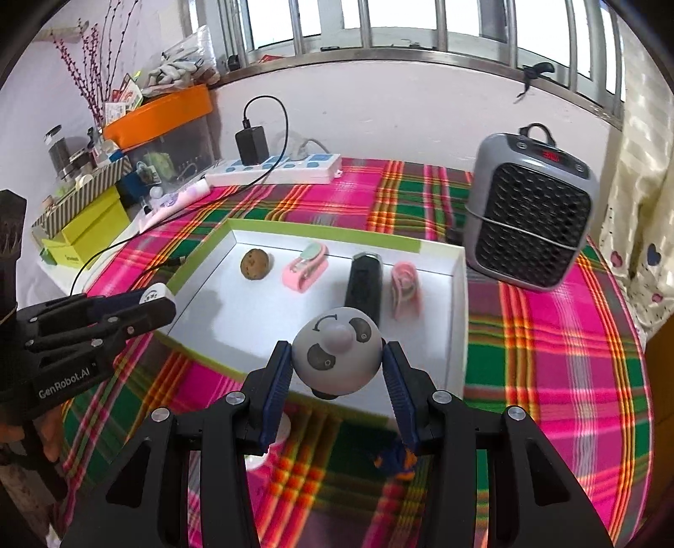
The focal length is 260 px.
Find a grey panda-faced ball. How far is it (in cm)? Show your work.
Location: (338, 349)
Edges: (304, 383), (373, 321)
Size in the image = √((373 - 304)² + (383 - 321)²) = 93 px
Actual size ≈ 4.3 cm
Distance from the camera = focal length × actual size / size in the image = 260 × 4.3 / 93 = 12.0 cm
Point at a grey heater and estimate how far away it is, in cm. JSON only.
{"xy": [532, 198], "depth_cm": 14.6}
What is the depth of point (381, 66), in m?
0.346
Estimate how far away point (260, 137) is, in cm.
38.6
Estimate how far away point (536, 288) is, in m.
0.188
